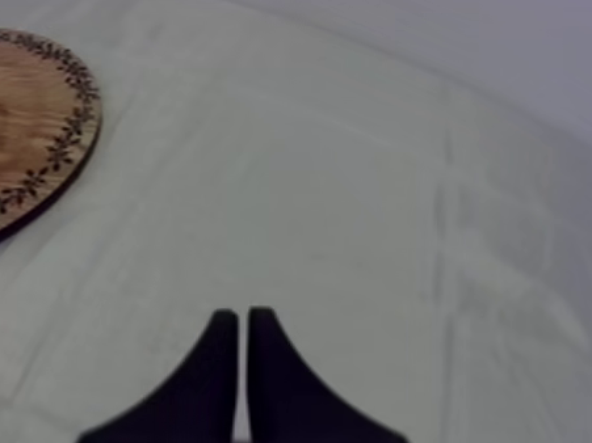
[request] Could you tell me how far apart the point at (25, 102) and the point at (516, 392) really are?
[reply] About 44.9cm
[request] Distance of the point at (520, 96) from the lens?
[reply] About 60.1cm
[request] Verify: the point at (25, 102) has smaller depth from the camera than the point at (467, 74). (yes/no)
[reply] Yes
[request] distance from camera to the point at (169, 198)?
[reply] About 36.0cm
